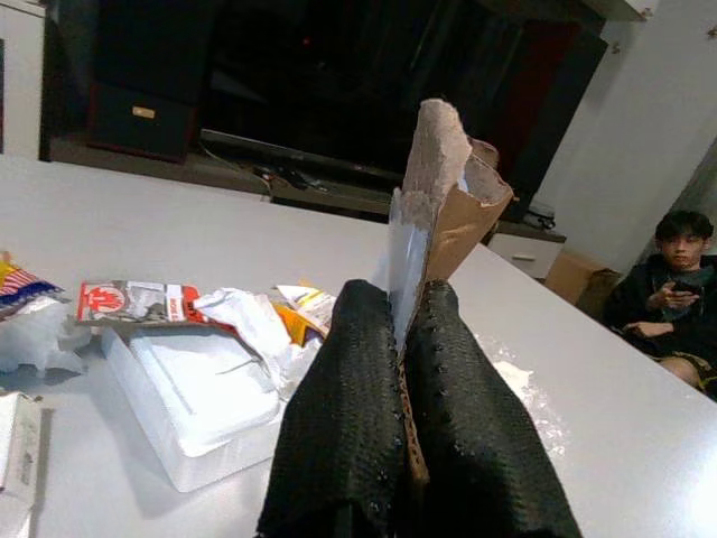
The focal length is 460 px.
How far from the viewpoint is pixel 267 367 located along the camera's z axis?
12.15 inches

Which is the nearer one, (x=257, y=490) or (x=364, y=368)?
(x=364, y=368)

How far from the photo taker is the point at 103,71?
3.072 ft

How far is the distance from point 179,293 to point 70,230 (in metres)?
0.194

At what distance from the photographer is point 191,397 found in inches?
10.62

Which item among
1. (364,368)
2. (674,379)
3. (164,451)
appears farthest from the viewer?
(674,379)

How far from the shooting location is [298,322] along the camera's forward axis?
387mm

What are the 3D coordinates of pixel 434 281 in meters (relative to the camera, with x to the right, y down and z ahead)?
(0.015, 0.004, 0.090)

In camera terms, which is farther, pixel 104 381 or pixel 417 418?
pixel 104 381

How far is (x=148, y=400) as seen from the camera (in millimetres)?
272

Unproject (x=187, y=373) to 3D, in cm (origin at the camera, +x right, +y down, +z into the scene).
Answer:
(-10.9, 7.0, 28.5)

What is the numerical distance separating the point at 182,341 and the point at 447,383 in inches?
11.30

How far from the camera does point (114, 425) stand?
265 mm

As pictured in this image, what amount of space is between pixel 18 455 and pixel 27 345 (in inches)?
3.11

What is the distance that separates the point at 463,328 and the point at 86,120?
1170 millimetres

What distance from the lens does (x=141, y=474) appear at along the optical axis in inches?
9.50

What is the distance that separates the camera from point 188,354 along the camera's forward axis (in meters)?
0.301
